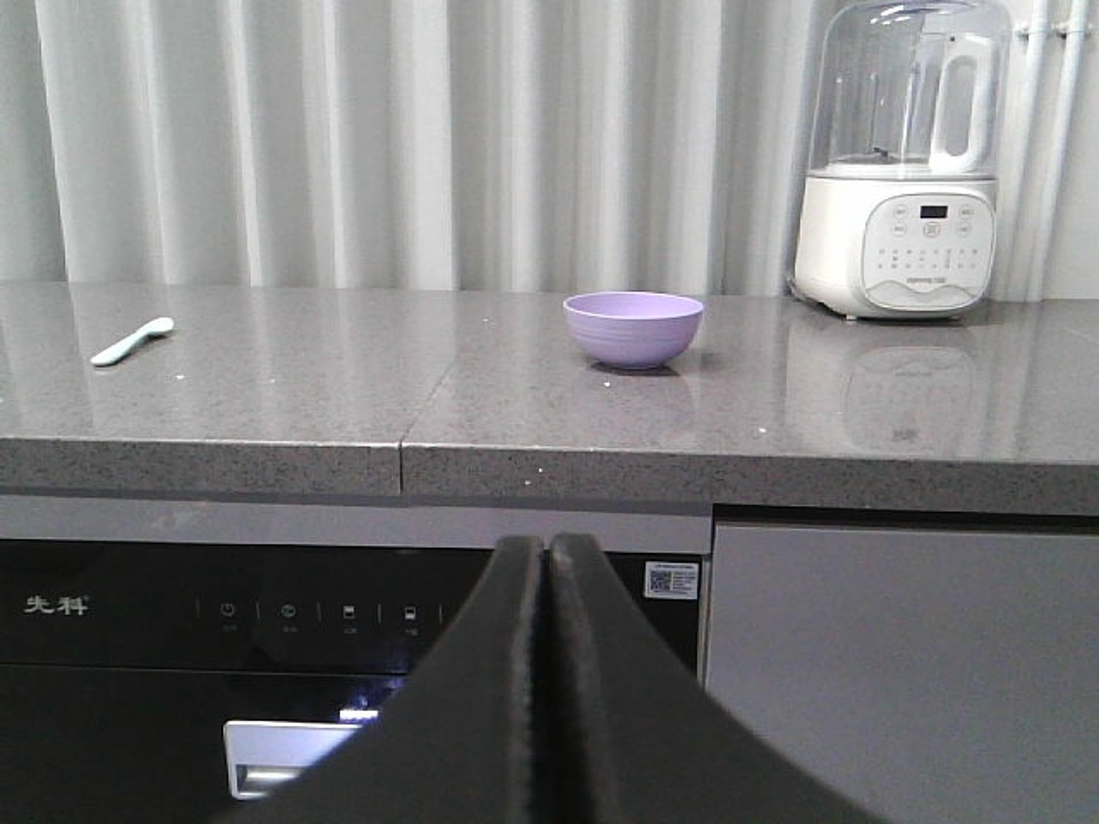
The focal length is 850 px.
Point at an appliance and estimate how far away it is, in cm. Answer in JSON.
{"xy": [898, 206], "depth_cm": 96.1}
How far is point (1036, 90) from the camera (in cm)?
109.7
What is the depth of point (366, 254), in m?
1.248
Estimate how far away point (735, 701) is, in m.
0.673
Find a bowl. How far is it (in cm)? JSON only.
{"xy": [631, 330], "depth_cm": 76.2}
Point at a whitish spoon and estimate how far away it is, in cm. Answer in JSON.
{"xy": [158, 327], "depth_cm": 92.2}
